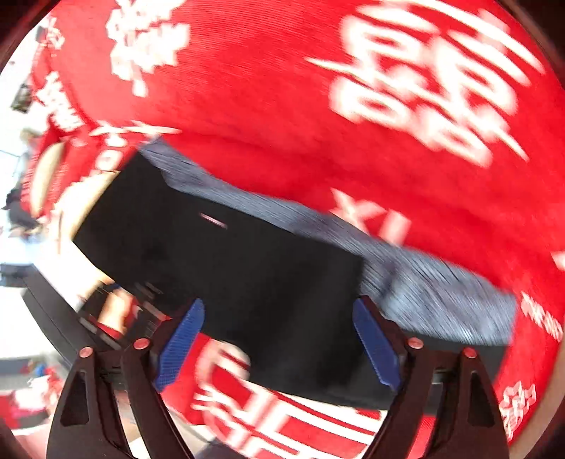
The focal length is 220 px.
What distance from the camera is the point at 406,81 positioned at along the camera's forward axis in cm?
11.0

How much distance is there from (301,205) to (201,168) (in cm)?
19.0

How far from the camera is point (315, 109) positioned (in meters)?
0.18

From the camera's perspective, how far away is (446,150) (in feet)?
0.44

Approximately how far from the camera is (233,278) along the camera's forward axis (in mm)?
265

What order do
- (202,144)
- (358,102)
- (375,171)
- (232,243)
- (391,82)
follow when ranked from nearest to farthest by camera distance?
(391,82) < (358,102) < (375,171) < (232,243) < (202,144)

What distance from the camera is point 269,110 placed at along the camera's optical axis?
212 mm

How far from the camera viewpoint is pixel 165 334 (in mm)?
74

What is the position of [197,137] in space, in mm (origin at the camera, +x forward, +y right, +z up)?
(342, -146, 184)

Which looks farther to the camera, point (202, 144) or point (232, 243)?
point (202, 144)

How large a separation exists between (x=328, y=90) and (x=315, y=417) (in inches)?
14.35

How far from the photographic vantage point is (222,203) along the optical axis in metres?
0.31

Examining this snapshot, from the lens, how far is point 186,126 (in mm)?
313

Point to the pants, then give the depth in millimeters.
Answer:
[230,268], 269 millimeters

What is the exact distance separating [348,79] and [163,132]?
1.299 ft

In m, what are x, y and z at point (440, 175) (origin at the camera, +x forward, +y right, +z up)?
(0.165, 0.164, 0.065)

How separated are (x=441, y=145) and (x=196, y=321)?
0.22 m

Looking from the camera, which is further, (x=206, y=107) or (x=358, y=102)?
(x=206, y=107)
